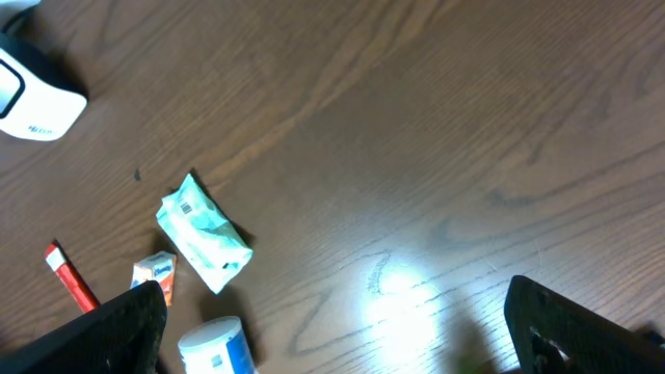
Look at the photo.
How wide must the gripper open to fit around the packet at (202, 233) in cm? Format: JSON
=> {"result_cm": 7.1}
Give me the longest visible dimension of the packet at (202, 233). (Unit: cm) Format: JSON
=> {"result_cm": 12.8}
